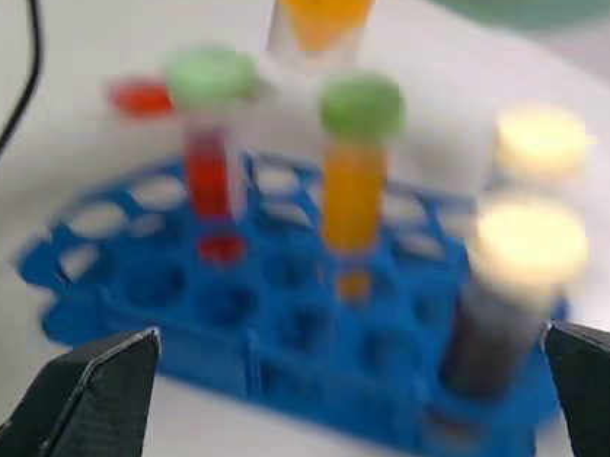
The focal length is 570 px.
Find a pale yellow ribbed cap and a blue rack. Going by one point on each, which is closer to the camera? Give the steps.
Pale yellow ribbed cap: pixel (543, 143), depth ~ 21.1 cm
Blue rack: pixel (258, 332), depth ~ 23.8 cm
Compare the depths: 21.1 < 23.8
Answer: pale yellow ribbed cap
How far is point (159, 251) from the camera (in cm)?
27.4
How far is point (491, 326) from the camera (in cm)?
19.3
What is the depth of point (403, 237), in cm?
28.6
